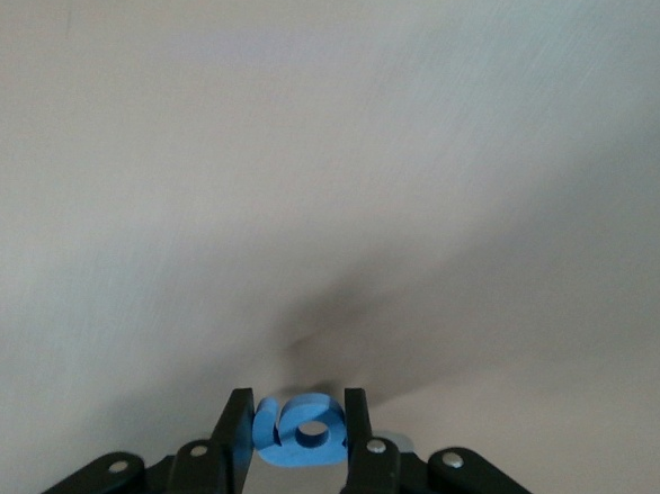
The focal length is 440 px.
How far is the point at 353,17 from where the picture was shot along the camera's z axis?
0.160 m

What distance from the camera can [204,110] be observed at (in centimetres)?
16.7

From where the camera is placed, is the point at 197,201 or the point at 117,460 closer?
the point at 117,460

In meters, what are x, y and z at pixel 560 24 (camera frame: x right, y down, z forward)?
(0.083, -0.080, 0.156)

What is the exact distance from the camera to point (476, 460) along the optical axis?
0.352ft

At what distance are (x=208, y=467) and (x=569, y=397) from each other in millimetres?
146

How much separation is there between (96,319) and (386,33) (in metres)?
0.163

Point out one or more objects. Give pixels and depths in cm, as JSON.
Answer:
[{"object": "blue looped letter", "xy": [299, 432], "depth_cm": 15.3}]

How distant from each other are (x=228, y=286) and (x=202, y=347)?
1.14 inches

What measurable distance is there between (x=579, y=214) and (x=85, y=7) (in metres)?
0.204

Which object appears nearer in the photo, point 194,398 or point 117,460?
point 117,460

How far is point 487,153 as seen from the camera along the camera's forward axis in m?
0.164

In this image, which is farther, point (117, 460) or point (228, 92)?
point (228, 92)

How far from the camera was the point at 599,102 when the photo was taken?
15.9cm

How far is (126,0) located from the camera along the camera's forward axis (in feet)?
0.534

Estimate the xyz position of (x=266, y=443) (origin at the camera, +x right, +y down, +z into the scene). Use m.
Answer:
(-0.022, 0.067, 0.147)

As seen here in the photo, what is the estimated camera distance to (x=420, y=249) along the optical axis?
0.560ft

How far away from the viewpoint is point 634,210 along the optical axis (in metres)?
0.164
